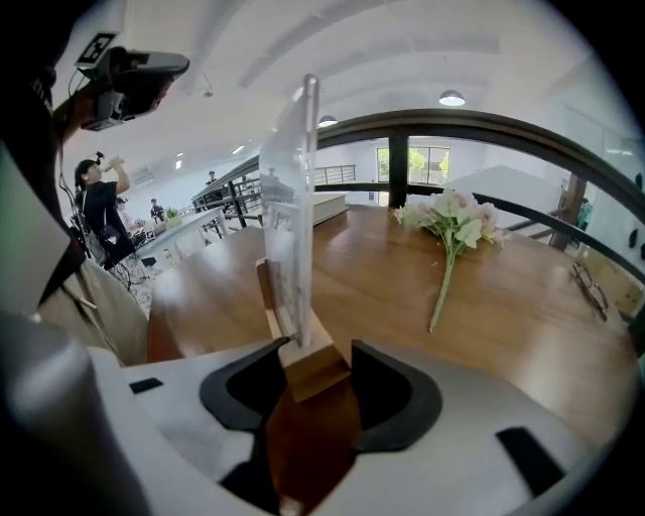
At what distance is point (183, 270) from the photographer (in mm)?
273

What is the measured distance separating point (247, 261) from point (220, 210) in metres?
1.30

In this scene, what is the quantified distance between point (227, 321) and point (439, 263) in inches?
10.69

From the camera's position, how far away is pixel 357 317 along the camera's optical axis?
0.13 metres

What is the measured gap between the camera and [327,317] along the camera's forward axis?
13.9 cm

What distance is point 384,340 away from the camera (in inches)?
4.35

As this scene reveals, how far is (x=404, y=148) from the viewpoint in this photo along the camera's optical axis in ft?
1.18

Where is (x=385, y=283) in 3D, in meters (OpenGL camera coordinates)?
(0.070, -0.024, -0.165)

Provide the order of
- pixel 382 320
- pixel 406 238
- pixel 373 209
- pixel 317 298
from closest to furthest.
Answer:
pixel 382 320 < pixel 317 298 < pixel 406 238 < pixel 373 209

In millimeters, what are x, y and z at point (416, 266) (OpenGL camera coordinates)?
(120, -5, -179)

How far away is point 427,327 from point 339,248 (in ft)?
0.56

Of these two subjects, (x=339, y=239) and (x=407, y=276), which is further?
(x=339, y=239)

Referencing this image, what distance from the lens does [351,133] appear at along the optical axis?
40.9 centimetres

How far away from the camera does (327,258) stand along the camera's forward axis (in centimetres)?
22.7

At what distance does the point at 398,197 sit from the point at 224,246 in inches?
21.18

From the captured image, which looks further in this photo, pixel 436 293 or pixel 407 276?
pixel 407 276

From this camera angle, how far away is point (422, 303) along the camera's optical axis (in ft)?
0.43
